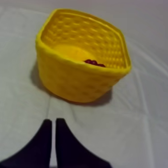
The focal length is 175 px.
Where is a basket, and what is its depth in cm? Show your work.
Location: (84, 76)
Endpoints: (37, 34), (119, 79)
Apparent span = sqrt((119 - 37)^2 + (79 - 34)^2) = 94 px
Real span: about 16.2 cm
Distance = focal length * real span / apparent span = 175 * 16.2 / 94 = 30.2 cm
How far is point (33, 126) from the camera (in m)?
0.287
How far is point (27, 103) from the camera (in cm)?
31.5
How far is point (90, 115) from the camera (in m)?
0.331
